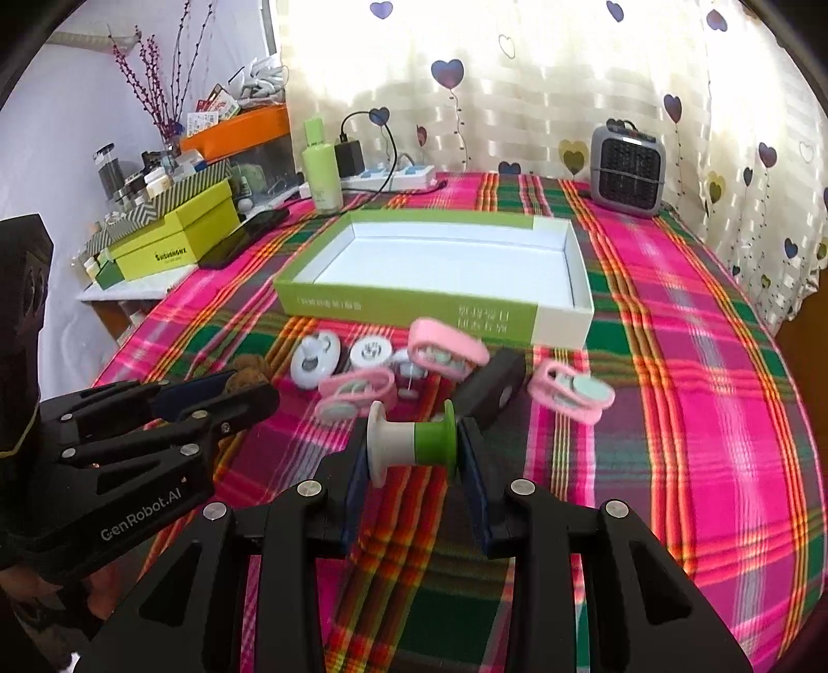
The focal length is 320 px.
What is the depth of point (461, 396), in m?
0.156
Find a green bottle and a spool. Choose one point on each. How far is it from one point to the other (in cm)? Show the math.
Green bottle: at (320, 157), depth ≈ 38.7 cm
Spool: at (392, 444), depth ≈ 10.7 cm
Gap across the image ≈ 33.1 cm
Depth gap = 38.7 - 10.7 = 28.0 cm
Distance = sqrt(gap across the image^2 + depth gap^2) = sqrt(33.1^2 + 28.0^2) = 43.4 cm
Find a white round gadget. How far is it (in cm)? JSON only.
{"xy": [314, 361], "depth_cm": 19.5}
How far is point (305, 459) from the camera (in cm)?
16.6
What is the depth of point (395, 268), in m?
0.295
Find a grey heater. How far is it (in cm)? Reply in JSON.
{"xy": [627, 162], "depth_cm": 31.2}
